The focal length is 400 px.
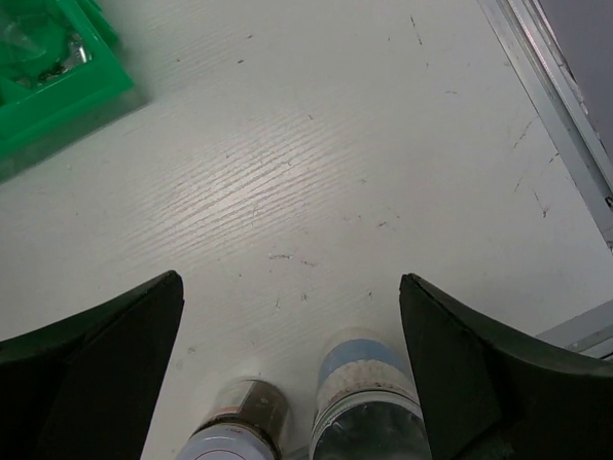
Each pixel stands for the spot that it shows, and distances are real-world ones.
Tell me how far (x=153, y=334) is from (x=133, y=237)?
0.744 ft

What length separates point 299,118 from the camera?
1.063 feet

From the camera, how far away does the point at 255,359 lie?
1.037 ft

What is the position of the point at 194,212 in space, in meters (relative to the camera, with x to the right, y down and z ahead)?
(-0.090, -0.014, 0.325)

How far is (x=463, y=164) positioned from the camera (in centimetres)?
31.5

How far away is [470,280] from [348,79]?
185 millimetres

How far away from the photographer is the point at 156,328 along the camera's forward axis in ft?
0.408

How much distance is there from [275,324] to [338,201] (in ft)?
0.359

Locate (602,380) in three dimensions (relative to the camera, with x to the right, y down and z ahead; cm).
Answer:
(3.6, 1.8, 4.8)

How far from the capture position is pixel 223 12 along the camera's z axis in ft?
1.089

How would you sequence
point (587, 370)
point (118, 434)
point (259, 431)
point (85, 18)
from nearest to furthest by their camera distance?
point (587, 370)
point (118, 434)
point (259, 431)
point (85, 18)

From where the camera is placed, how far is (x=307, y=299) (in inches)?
12.44

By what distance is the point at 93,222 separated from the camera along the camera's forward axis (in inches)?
12.94

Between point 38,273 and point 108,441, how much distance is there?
292mm

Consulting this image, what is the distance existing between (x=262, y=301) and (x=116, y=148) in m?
0.173

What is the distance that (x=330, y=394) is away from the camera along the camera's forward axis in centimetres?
19.2

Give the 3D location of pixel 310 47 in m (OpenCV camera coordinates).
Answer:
(0.003, -0.147, 0.327)

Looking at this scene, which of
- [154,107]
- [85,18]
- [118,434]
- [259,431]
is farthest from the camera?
[154,107]

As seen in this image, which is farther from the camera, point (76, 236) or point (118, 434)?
point (76, 236)

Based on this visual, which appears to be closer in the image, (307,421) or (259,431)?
(259,431)

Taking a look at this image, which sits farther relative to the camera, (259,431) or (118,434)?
(259,431)

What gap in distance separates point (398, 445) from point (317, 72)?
0.271 metres

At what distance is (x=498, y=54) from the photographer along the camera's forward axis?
0.317 m
